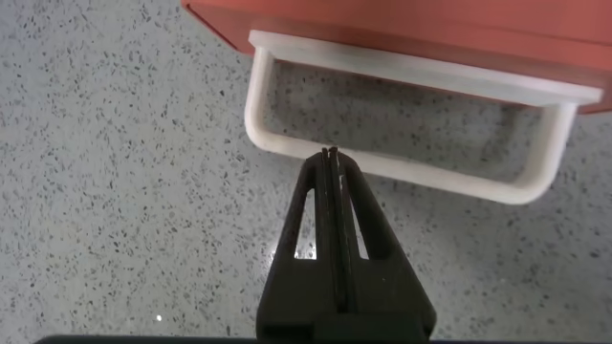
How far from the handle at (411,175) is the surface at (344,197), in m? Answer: ~0.069 m
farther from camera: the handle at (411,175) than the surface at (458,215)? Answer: no
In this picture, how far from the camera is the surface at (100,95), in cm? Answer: ~21.4 cm
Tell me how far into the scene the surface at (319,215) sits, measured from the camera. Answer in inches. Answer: ~3.4 in
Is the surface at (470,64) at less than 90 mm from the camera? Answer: no
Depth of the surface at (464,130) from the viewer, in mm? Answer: ~185 mm
